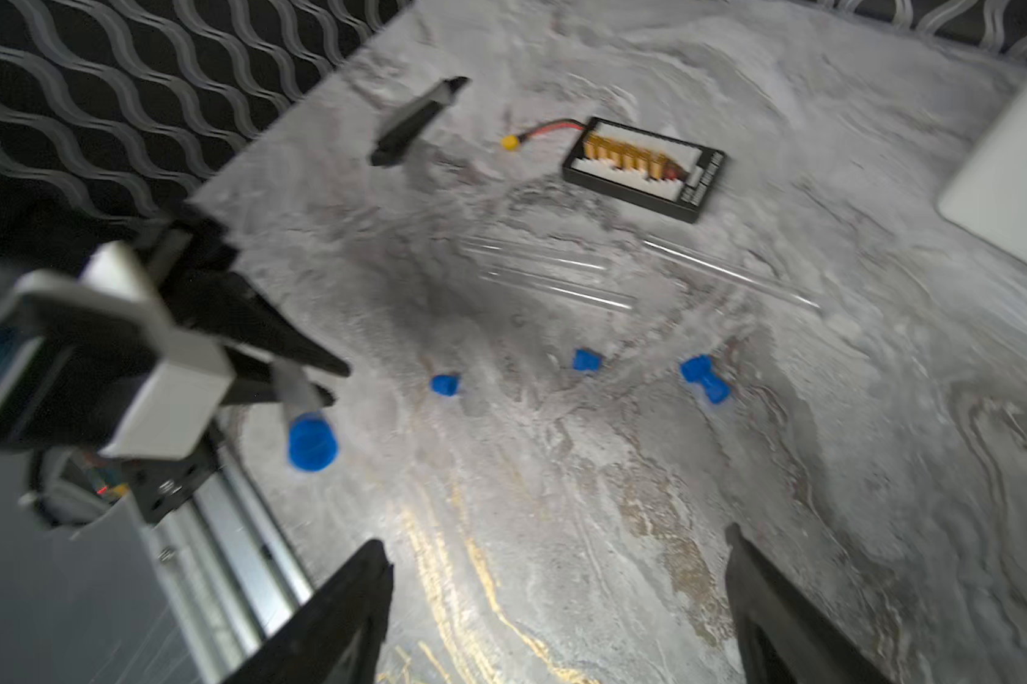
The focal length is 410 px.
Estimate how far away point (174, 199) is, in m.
0.565
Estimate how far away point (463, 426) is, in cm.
33.9
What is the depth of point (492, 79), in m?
0.504
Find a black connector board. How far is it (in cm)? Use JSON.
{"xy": [641, 167], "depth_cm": 38.7}
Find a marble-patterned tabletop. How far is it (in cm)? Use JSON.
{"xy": [884, 481], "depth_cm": 27.1}
